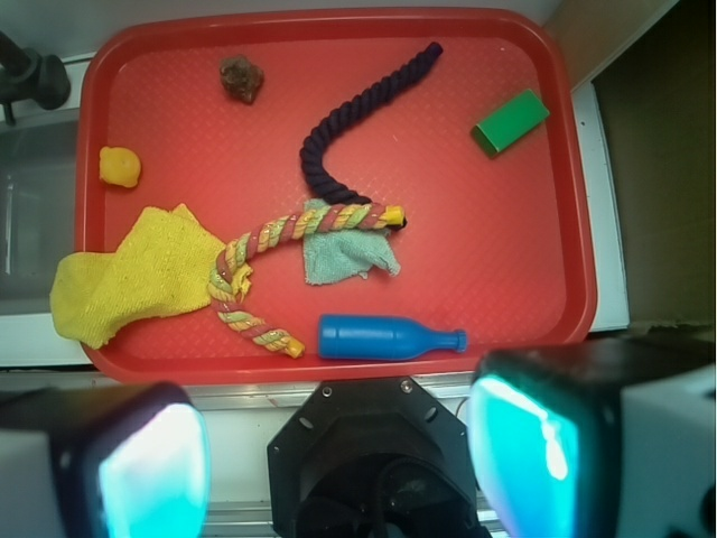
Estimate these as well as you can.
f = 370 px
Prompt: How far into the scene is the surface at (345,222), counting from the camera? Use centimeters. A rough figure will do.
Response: 29

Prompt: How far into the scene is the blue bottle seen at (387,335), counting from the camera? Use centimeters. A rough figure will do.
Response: 28

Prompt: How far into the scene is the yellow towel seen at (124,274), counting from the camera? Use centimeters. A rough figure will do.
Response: 28

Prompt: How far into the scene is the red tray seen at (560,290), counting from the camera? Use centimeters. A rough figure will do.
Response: 30

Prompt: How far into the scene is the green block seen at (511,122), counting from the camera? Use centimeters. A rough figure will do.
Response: 30

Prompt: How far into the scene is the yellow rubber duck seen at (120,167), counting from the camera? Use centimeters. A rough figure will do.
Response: 30

